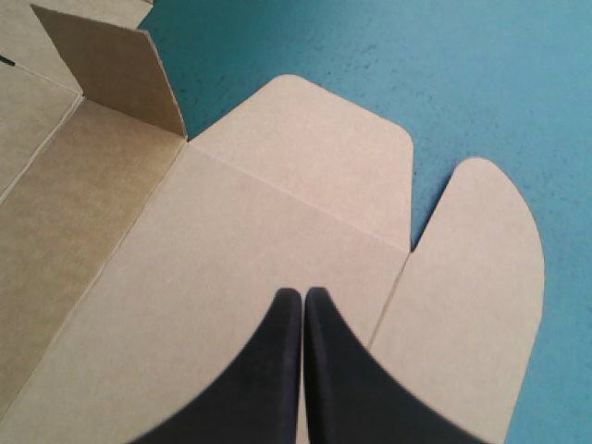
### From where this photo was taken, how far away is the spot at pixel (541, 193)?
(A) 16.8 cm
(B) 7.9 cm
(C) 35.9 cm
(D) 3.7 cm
(C) 35.9 cm

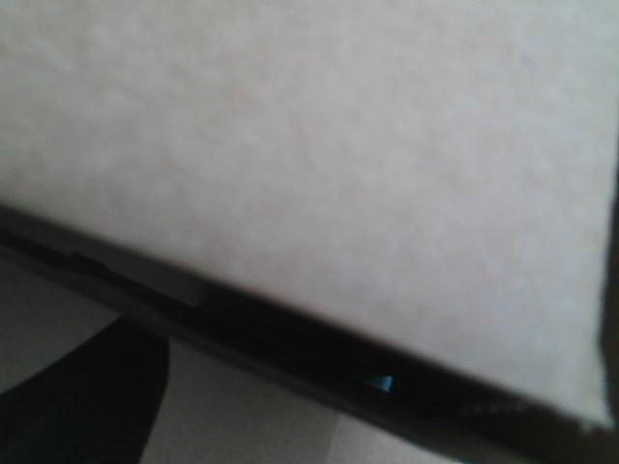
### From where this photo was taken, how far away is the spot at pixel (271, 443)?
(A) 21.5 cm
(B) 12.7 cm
(A) 21.5 cm

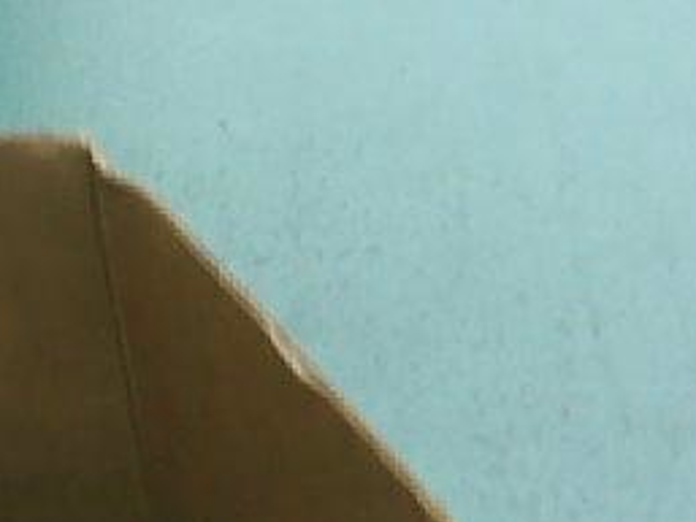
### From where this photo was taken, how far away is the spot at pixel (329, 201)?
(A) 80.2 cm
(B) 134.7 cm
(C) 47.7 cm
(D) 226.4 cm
(C) 47.7 cm

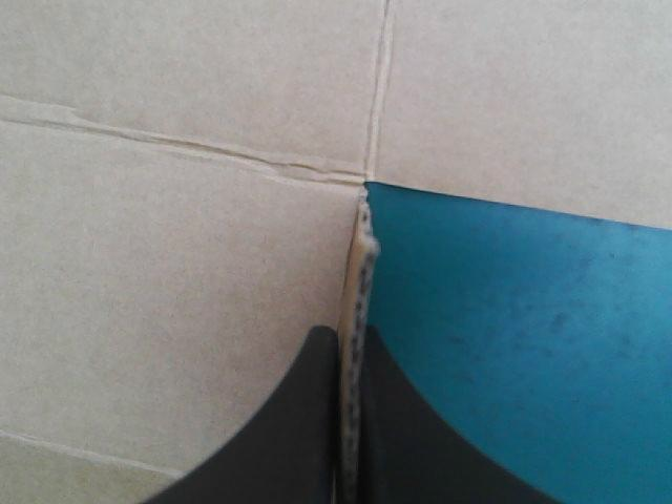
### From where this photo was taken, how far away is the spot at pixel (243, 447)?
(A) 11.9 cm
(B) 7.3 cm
(B) 7.3 cm

